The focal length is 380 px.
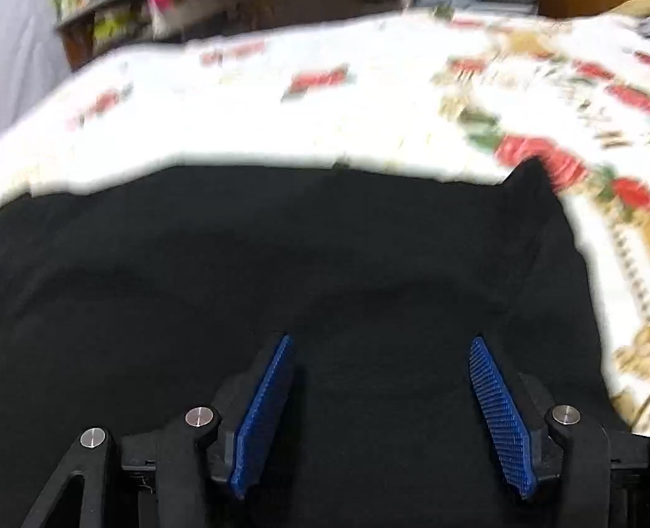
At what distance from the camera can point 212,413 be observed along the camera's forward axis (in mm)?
77

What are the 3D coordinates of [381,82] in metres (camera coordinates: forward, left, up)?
(0.495, -0.075, 0.258)

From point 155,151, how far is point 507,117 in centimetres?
44.4

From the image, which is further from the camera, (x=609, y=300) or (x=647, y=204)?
(x=647, y=204)

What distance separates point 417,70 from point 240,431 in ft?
1.88

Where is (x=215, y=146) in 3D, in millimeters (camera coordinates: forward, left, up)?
(430, 134, 137)

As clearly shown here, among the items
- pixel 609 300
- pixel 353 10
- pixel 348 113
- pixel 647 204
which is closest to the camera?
pixel 609 300

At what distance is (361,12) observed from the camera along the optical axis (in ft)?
3.95

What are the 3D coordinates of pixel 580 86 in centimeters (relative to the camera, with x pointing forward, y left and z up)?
(43.1, -37.5, 26.8)

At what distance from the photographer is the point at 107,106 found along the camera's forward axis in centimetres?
66.9

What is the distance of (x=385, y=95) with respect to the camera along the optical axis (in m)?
0.46

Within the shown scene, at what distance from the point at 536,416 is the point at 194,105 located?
0.61 meters

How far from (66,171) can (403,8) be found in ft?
3.02

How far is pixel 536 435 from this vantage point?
0.208 ft

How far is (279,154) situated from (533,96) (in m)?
0.34

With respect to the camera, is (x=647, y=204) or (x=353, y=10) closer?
(x=647, y=204)

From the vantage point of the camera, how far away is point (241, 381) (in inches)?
3.70

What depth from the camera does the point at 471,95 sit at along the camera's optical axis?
43.5 centimetres

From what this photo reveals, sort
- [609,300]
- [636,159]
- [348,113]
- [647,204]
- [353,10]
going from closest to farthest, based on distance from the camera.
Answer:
[609,300], [647,204], [636,159], [348,113], [353,10]

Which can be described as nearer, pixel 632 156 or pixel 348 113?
pixel 632 156

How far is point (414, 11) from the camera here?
2.657ft

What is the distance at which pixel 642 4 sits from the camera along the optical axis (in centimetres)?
55.5

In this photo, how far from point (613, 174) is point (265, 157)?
1.181 feet
